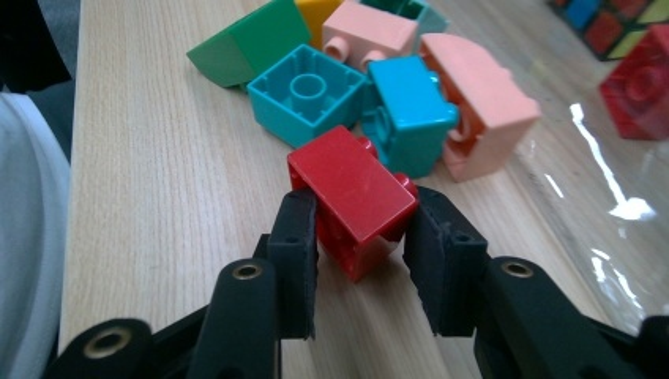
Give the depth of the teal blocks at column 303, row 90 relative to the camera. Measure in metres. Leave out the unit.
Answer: 0.130
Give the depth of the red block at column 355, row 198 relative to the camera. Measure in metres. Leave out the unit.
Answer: 0.081
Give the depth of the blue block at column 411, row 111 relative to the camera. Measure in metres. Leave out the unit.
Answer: 0.108
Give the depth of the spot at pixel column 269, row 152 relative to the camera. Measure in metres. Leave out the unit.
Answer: 0.137
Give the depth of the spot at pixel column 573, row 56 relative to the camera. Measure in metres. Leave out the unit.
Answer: 0.171
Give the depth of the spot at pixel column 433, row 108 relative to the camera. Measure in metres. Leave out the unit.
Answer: 0.109
